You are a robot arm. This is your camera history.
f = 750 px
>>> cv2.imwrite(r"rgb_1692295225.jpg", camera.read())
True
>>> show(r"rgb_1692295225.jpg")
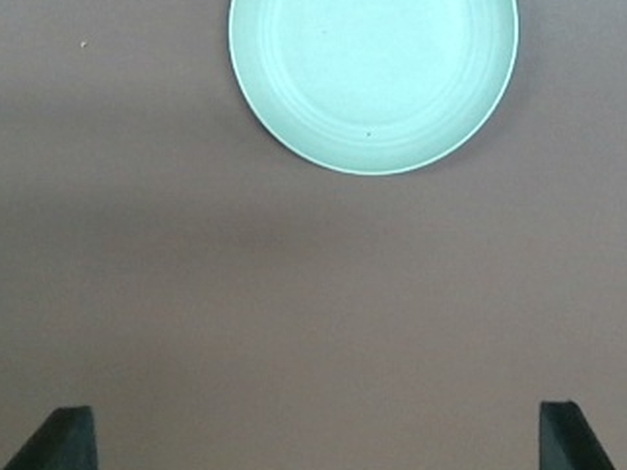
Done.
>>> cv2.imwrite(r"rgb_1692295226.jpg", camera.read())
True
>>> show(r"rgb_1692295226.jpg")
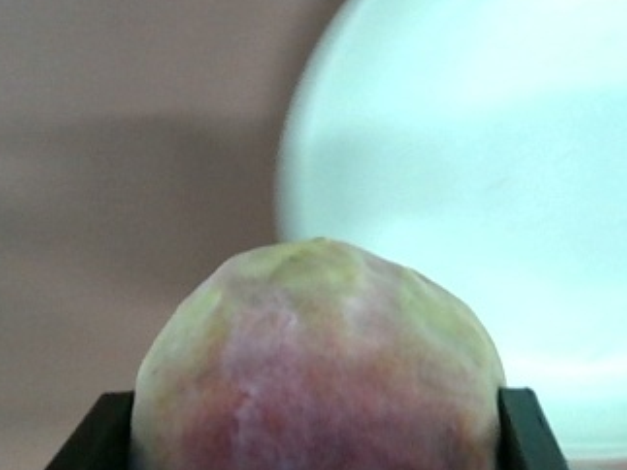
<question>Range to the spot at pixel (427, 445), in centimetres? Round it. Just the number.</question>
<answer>14</answer>
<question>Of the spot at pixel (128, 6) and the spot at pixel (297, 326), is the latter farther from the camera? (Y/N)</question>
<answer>N.</answer>
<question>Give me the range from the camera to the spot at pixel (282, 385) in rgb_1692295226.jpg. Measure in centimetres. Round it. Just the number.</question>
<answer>14</answer>
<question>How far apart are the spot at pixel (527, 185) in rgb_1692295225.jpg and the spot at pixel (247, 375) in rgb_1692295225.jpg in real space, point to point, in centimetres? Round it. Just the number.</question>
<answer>29</answer>
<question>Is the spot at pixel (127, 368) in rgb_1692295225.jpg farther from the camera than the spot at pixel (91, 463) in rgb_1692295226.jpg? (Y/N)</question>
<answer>Y.</answer>
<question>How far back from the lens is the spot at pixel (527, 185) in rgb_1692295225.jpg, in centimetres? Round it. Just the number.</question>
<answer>61</answer>
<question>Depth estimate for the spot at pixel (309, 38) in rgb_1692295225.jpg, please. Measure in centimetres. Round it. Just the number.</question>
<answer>59</answer>
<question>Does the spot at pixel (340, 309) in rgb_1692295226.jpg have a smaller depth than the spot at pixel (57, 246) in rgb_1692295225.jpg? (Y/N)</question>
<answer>Y.</answer>
